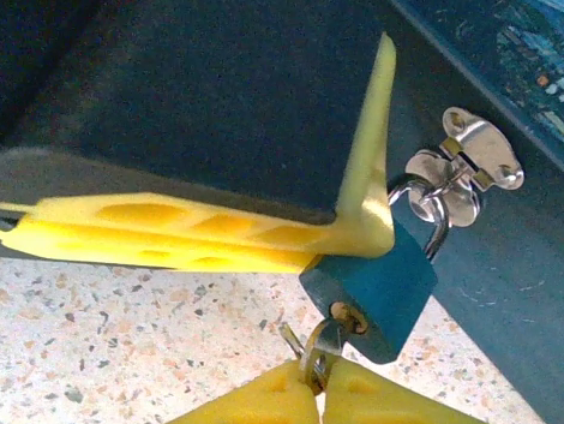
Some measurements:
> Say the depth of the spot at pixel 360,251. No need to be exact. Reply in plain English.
From the look of it, the spot at pixel 360,251 is 9 centimetres from the camera.
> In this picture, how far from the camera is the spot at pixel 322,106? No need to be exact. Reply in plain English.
In this image, the depth of the spot at pixel 322,106 is roughly 6 centimetres.
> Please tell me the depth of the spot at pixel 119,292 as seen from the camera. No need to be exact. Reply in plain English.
The camera is separated from the spot at pixel 119,292 by 14 centimetres.
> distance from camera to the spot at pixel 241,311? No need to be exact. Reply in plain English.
In this image, the depth of the spot at pixel 241,311 is roughly 14 centimetres.
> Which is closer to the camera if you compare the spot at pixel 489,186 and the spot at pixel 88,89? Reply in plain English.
Of the spot at pixel 88,89 and the spot at pixel 489,186, the one nearer the lens is the spot at pixel 88,89.
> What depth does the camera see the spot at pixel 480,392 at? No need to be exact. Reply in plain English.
Looking through the camera, the spot at pixel 480,392 is about 14 centimetres away.
